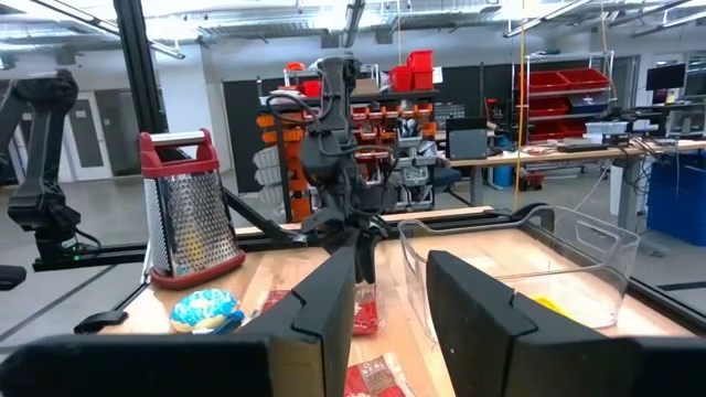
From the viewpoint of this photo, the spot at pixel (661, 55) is 4.723 meters away.
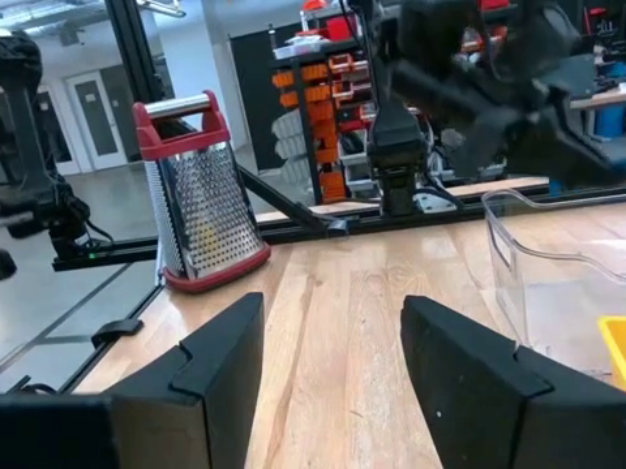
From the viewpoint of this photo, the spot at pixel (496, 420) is 0.066 meters away.
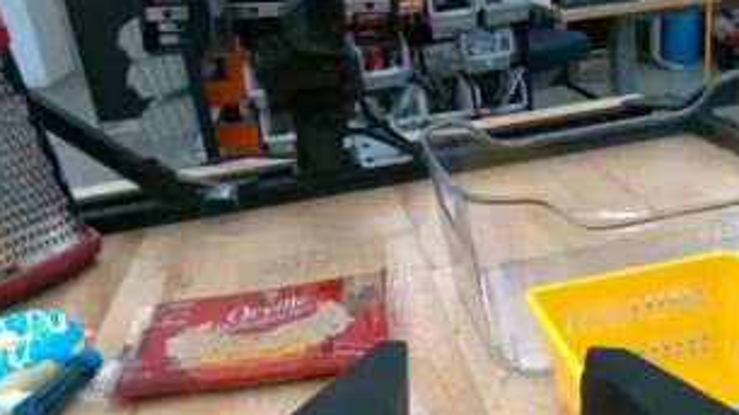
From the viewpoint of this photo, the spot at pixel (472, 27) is 2.288 meters away.
